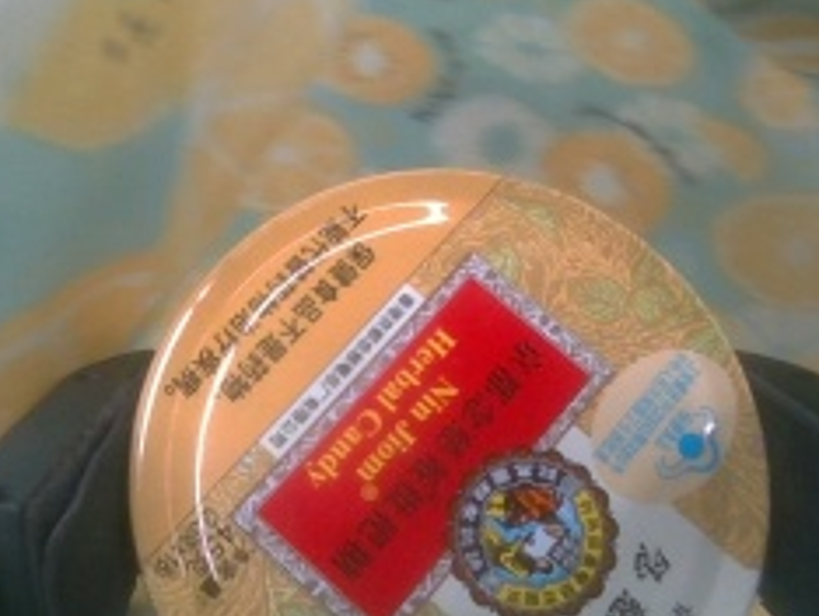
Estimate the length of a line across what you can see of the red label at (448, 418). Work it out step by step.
Actual size ≈ 3.1 cm
Edge pixels: (318, 570), (528, 326)
Size in the image = √((528 − 318)² + (570 − 326)²) = 322 px
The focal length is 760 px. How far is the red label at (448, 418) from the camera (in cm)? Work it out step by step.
Depth = focal length × actual size ÷ size in the image = 760 × 3.1 ÷ 322 = 7.3 cm
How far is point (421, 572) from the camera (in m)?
0.070
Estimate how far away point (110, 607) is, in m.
0.073
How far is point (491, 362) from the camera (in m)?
0.075
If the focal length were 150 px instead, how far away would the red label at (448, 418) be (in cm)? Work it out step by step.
Depth = focal length × actual size ÷ size in the image = 150 × 3.1 ÷ 322 = 1.4 cm
